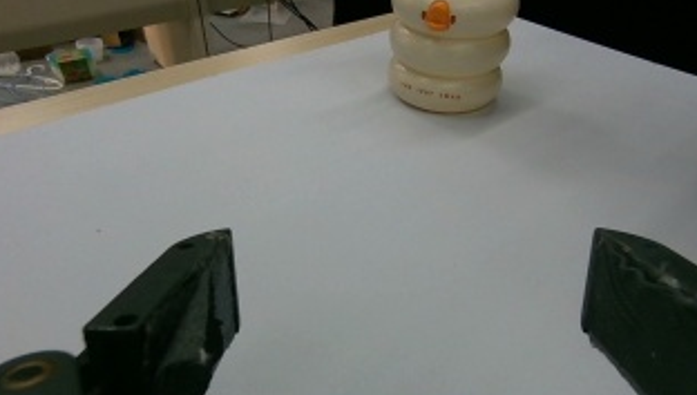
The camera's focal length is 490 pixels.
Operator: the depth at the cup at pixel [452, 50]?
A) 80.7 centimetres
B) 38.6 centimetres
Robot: B
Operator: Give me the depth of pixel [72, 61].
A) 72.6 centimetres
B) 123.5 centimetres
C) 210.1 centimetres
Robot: C
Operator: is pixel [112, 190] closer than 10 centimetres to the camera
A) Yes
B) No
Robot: B
